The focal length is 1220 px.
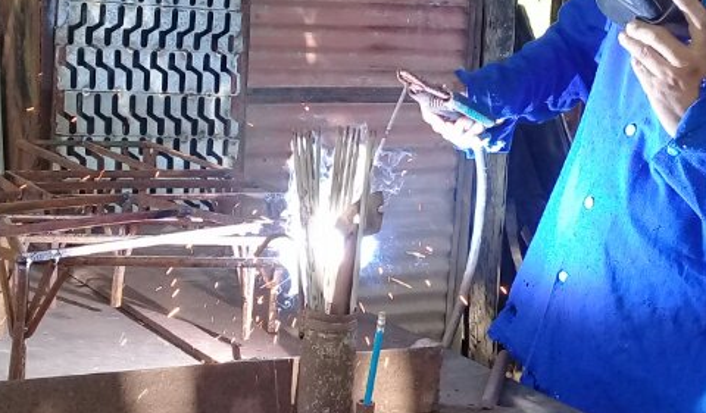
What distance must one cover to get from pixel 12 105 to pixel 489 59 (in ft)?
9.77

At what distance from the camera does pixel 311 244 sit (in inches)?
94.2

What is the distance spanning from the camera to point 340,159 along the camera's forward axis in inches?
93.9

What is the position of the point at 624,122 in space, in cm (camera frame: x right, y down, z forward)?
(60, -19, 269)

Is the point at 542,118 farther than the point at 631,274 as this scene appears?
Yes

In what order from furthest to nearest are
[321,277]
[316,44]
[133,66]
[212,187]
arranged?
[316,44] > [133,66] > [212,187] > [321,277]

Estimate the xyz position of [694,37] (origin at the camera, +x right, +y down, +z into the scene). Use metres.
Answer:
(0.61, -0.30, 2.15)

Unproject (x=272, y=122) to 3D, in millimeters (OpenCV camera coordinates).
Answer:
(-456, -479, 6947)

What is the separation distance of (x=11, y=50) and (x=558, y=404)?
12.1 ft

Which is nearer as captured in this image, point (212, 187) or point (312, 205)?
point (312, 205)

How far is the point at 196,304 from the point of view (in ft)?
13.4

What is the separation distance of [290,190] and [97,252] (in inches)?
33.4

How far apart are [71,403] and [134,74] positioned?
3.38 meters

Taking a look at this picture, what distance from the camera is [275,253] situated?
3527mm

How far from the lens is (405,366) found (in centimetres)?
287

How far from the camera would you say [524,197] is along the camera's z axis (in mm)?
7693

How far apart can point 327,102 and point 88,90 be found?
1871mm

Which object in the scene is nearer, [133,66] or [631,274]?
[631,274]

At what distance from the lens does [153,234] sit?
11.0ft

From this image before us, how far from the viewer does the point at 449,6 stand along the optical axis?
7.39m

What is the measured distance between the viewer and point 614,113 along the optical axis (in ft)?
9.01

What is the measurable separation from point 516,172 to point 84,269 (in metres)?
3.91

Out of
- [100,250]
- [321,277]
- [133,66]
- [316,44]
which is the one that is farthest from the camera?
[316,44]
